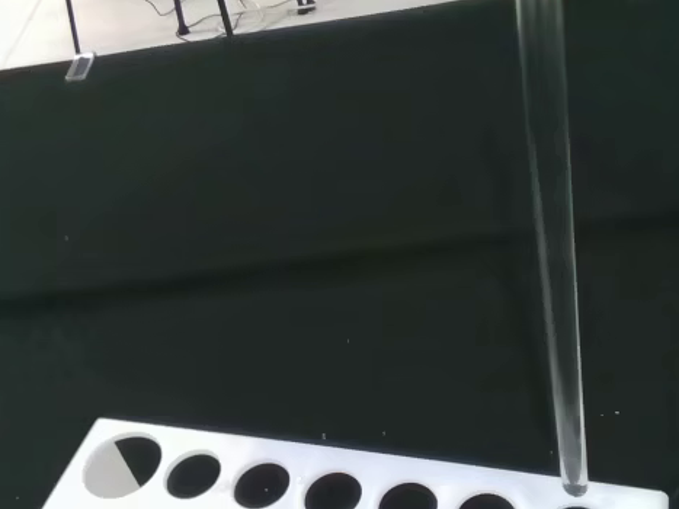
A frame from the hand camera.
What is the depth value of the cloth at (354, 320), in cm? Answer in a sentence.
The camera is separated from the cloth at (354, 320) by 52.2 cm.
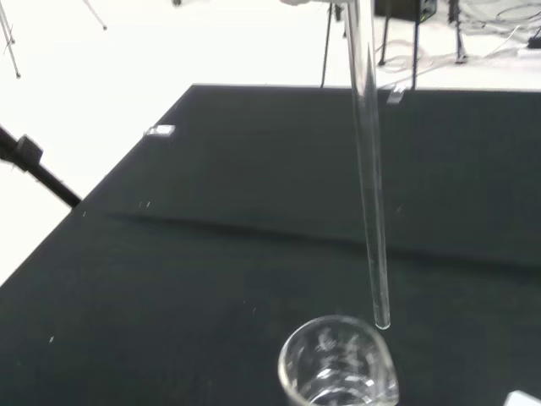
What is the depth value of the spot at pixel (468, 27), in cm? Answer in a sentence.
The camera is separated from the spot at pixel (468, 27) by 255.9 cm.
